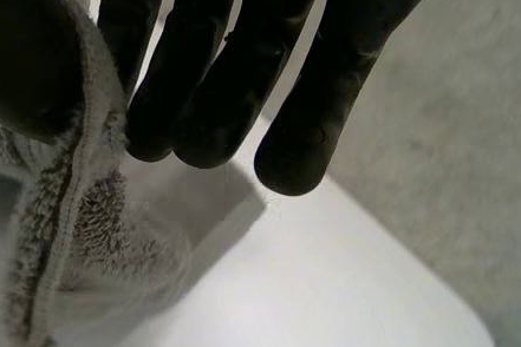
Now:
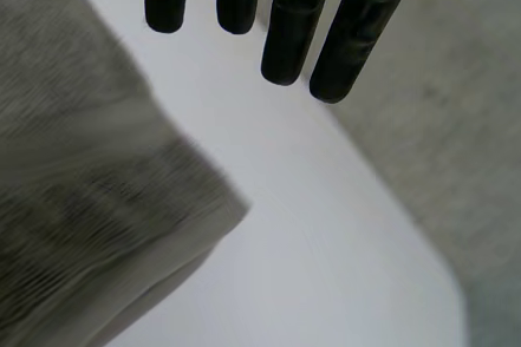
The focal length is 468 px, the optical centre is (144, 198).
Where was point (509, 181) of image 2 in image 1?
[507, 216]
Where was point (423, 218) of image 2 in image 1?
[434, 261]
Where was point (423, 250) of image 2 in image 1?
[441, 292]
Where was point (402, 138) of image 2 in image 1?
[398, 189]
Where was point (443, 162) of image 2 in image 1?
[441, 206]
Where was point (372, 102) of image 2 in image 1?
[364, 159]
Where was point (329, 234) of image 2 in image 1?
[347, 295]
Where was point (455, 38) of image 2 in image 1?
[427, 95]
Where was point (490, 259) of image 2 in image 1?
[508, 292]
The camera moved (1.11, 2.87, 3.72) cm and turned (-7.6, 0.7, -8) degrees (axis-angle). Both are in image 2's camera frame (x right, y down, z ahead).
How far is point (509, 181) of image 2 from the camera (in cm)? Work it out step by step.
Match in image 1: (507, 216)
Lens distortion: too large to triangulate
Depth ≈ 54.4 cm
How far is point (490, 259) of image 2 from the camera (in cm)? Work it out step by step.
Match in image 1: (508, 292)
Lens distortion: too large to triangulate
Depth ≈ 58.3 cm
